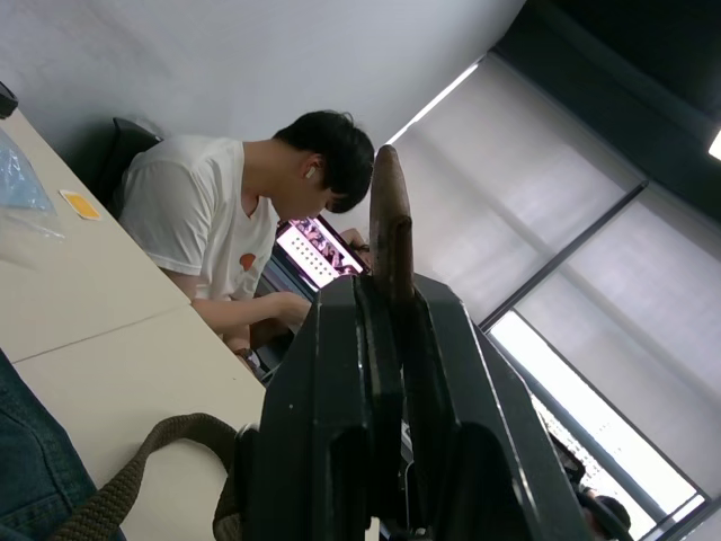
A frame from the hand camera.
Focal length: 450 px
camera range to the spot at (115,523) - 24.4 centimeters
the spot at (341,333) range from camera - 6.7 centimeters
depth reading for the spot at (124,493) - 26.0 centimeters
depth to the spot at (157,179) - 75.0 centimeters
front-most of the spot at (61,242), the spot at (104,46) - the spot at (61,242)
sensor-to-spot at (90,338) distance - 38.7 centimeters
